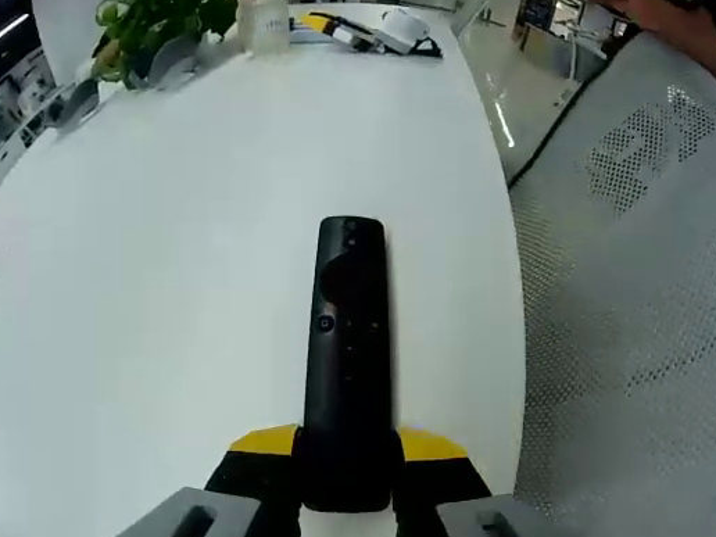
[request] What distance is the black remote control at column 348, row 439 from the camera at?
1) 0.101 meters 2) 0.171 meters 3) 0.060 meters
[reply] 1)
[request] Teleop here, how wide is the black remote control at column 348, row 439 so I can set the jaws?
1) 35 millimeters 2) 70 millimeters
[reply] 1)
